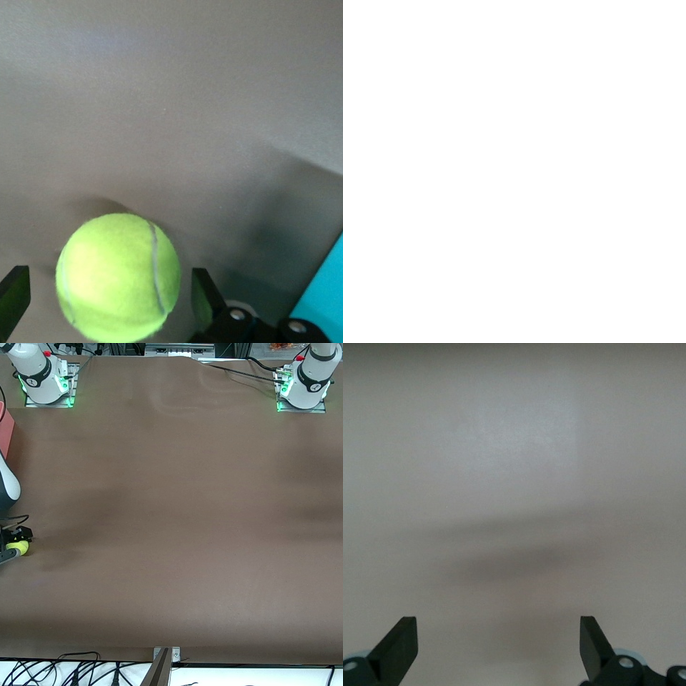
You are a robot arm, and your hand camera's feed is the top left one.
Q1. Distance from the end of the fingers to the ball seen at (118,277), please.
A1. 4.0 cm.

